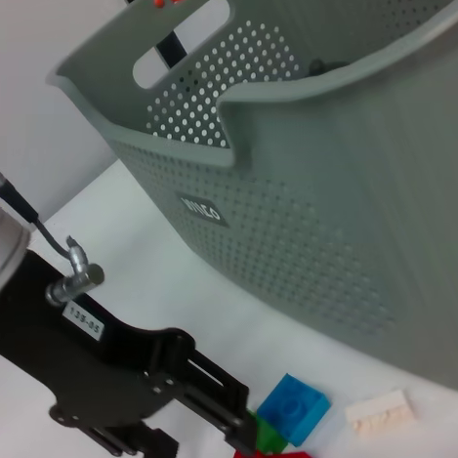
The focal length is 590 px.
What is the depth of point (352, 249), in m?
0.25
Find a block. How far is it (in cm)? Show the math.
Position in the image: (292, 408)
Opposite edges: (276, 430), (311, 387)
Span in pixels = √((311 − 276)² + (430 − 387)²) = 55 px
Actual span ≈ 3.0 cm
Distance from the camera = focal length × actual span / span in pixels = 590 × 3.0 / 55 = 32.2 cm
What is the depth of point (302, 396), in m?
0.34
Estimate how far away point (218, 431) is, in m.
0.36
